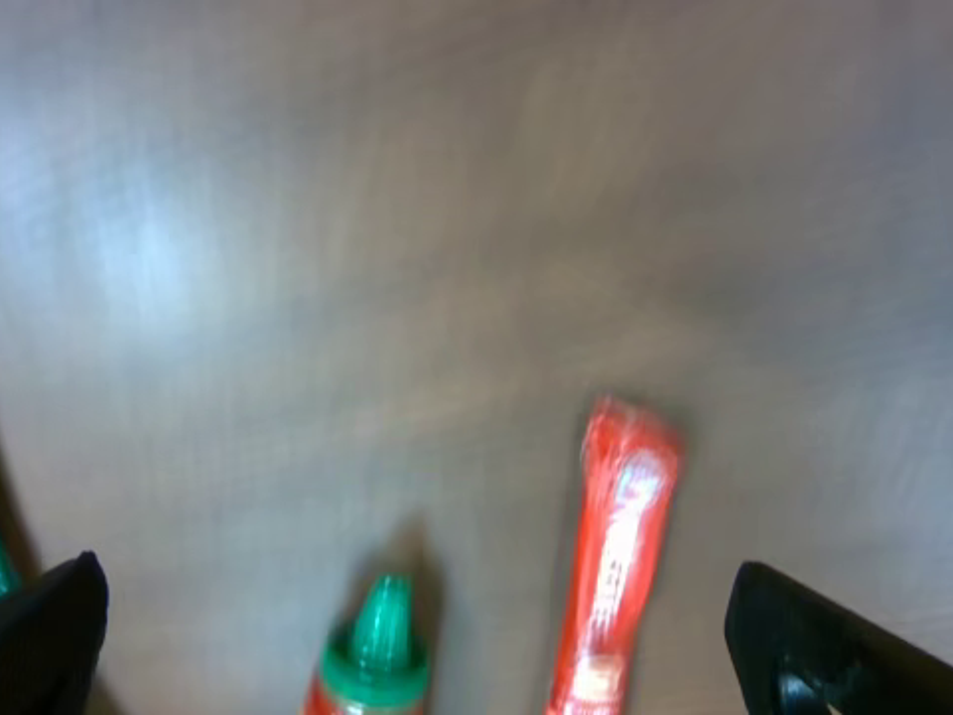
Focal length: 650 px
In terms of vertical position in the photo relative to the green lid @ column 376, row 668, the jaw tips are further up.
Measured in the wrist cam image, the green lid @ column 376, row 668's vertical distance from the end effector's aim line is 142 mm down.
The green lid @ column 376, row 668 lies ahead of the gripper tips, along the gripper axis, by 104 mm.
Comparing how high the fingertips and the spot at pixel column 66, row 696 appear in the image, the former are higher.
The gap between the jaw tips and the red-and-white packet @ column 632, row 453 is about 135 mm.
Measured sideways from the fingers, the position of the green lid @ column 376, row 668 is 16 mm to the left.
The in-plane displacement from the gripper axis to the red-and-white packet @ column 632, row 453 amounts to 70 mm to the right and 45 mm down.
